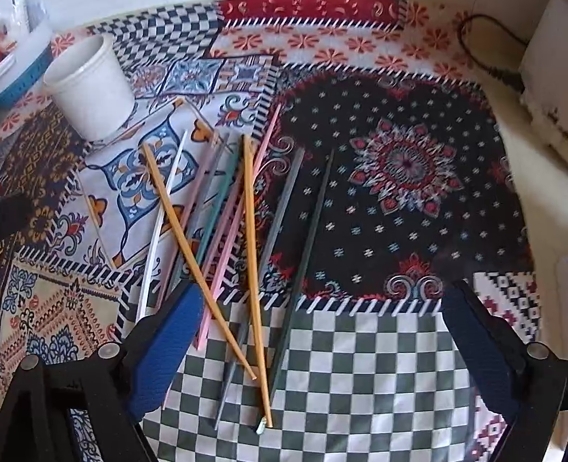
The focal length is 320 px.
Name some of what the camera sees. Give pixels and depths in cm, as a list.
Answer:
- chopsticks [249, 241]: 23.4 cm

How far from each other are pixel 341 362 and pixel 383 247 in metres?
0.093

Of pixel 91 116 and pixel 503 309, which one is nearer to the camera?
pixel 503 309

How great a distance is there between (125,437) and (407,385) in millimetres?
197

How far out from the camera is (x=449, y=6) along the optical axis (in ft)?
0.975

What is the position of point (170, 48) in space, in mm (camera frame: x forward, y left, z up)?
(367, 165, 246)

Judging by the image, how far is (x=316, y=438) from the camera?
183mm

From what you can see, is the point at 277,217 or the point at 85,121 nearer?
the point at 277,217

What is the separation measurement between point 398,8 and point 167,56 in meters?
0.317

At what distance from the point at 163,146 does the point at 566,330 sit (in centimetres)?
41.8

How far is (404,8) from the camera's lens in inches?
12.39

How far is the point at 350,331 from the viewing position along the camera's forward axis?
0.212 meters

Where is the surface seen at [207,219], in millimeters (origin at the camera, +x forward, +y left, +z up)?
(254, 63, 9)

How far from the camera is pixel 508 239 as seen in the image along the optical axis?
0.739 ft

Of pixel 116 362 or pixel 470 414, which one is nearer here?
pixel 116 362

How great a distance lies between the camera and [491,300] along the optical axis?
206 mm

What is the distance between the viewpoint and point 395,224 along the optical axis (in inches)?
9.53

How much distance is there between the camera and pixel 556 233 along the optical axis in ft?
0.719
